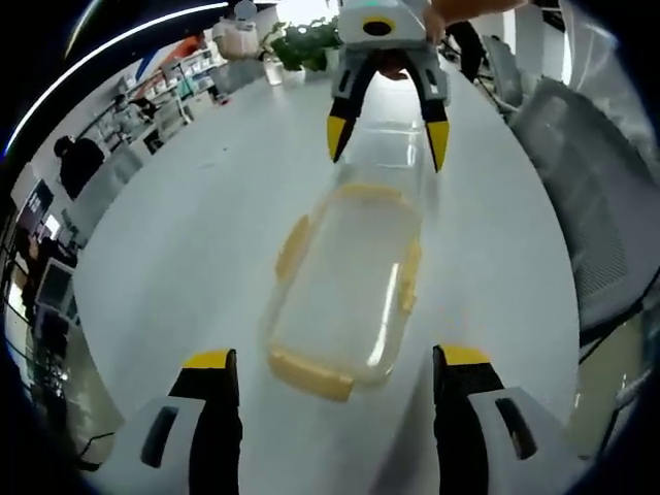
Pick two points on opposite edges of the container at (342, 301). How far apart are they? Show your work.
Physical span: about 13.0 cm
Edges: (285, 242), (416, 273)
Span in pixels = sqrt((416 - 285)^2 + (273 - 242)^2) = 135 px
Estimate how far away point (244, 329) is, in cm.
17.6
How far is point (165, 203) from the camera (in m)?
0.338
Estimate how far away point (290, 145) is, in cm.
34.1
